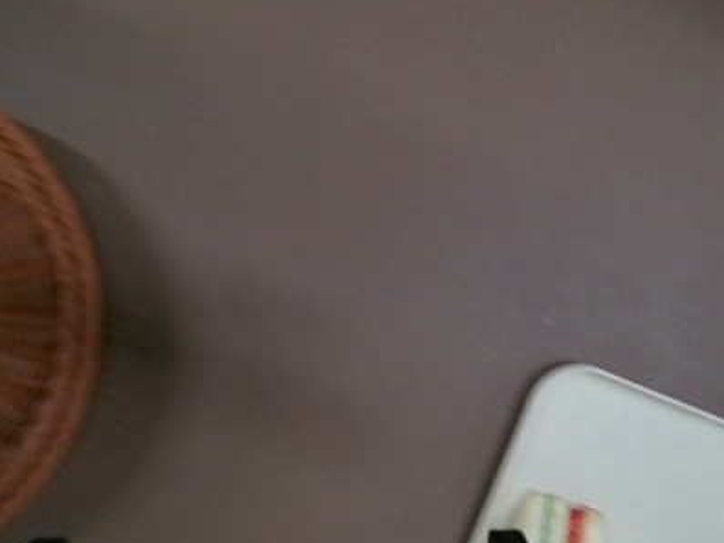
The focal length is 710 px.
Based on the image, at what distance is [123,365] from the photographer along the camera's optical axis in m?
0.459

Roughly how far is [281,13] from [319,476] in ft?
0.980

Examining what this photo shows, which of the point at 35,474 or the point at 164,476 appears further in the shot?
the point at 164,476

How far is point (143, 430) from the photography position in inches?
18.04

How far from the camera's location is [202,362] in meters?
0.459

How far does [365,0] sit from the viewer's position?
1.518 feet

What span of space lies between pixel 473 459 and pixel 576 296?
12.6 cm

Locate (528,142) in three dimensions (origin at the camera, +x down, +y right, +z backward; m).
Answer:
(-0.083, 0.108, -0.460)

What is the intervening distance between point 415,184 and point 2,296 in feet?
0.876

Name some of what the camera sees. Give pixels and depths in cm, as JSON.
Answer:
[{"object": "sandwich", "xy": [563, 538], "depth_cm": 45.0}]

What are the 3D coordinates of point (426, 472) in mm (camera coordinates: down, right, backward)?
(131, 42, -457)

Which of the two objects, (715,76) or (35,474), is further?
(715,76)

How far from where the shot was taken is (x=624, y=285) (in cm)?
45.8

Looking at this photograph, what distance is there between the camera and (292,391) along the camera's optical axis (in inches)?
18.06

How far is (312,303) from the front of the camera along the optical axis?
1.508 ft

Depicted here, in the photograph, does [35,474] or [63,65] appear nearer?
[35,474]

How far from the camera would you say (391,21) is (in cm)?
46.2

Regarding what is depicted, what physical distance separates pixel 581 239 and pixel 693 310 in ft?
0.288
